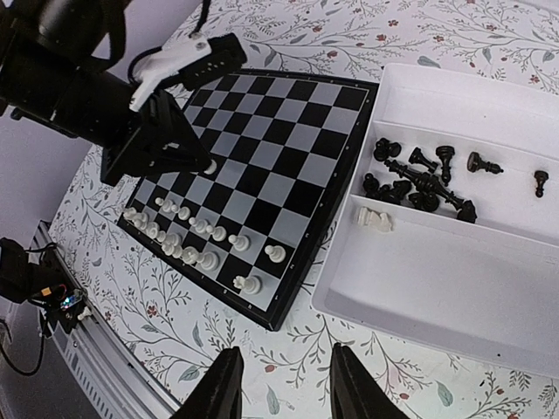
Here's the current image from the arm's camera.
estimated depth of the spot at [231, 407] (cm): 7.8
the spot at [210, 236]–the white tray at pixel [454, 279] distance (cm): 24.4
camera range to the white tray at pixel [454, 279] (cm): 22.0
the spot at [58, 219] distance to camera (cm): 49.8
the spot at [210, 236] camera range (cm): 31.1
